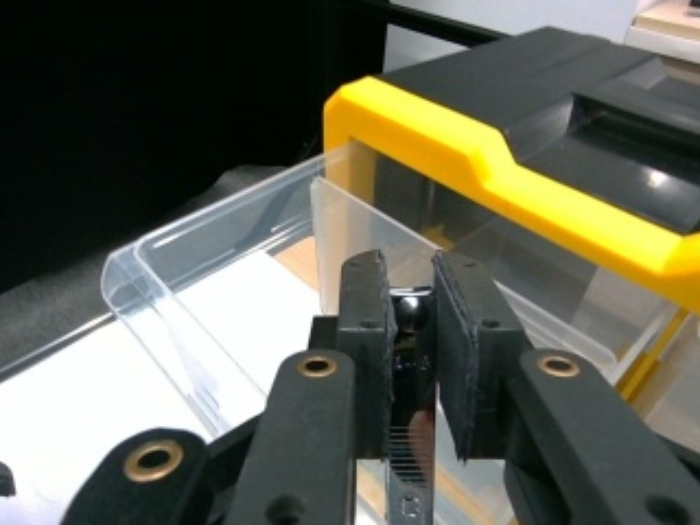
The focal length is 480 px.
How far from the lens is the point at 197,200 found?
1.778 m

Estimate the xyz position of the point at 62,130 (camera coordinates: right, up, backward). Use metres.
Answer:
(-0.749, 0.345, -1.255)

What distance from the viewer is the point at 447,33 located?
3.725 ft

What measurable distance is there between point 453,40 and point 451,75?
3.511 feet

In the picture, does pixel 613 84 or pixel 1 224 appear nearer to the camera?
pixel 613 84

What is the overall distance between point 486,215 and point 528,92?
0.158 feet

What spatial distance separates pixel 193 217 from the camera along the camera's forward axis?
5.81 inches

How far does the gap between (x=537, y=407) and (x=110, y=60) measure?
145.1 centimetres

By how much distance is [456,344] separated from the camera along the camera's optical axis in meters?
0.081

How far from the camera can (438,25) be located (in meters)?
1.146

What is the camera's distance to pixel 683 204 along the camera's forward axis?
13.2 centimetres

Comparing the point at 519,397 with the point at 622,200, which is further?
the point at 622,200

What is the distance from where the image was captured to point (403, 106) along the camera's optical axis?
161 millimetres

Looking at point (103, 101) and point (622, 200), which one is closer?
point (622, 200)

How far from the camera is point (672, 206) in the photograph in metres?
0.132

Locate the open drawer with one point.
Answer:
(178, 296)

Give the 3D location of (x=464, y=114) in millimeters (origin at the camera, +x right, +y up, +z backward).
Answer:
(39, 50, -158)

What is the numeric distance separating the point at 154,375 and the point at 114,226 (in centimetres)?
125.6
